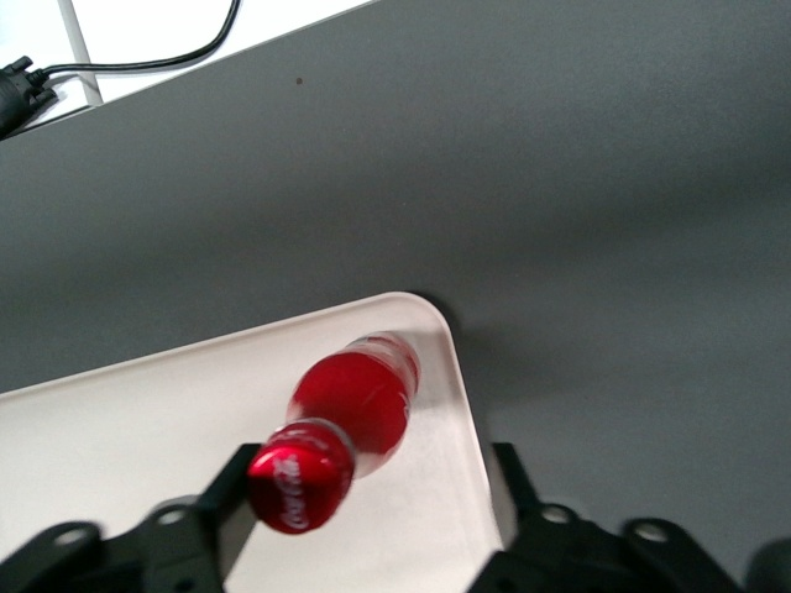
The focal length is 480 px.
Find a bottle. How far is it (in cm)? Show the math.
Location: (347, 414)
Opposite edges: (294, 392), (373, 470)
Apparent span = sqrt((373 - 294)^2 + (470 - 392)^2) = 111 px
Physical span ≈ 4.0 cm
Depth = focal length * physical span / apparent span = 480 * 4.0 / 111 = 17.3 cm
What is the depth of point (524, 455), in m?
0.299
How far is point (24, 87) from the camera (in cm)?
32.3
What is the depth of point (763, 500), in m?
0.285
